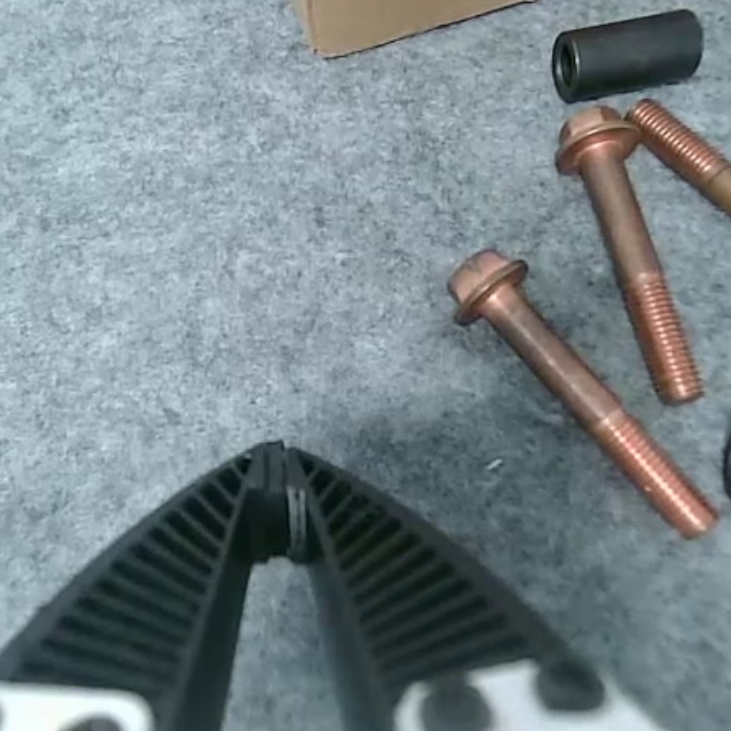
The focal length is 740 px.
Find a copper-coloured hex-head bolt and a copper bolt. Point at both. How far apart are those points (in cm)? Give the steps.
Copper-coloured hex-head bolt: pixel (487, 281), depth ≈ 16.6 cm
Copper bolt: pixel (597, 140), depth ≈ 18.3 cm
Gap in the image plane ≈ 4.7 cm
Depth gap = 18.3 - 16.6 = 1.7 cm
Straight-line distance = sqrt(gap in the image plane^2 + depth gap^2) = sqrt(4.7^2 + 1.7^2) = 5.0 cm
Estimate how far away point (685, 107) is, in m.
0.20
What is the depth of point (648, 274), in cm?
17.1
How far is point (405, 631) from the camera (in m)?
0.09
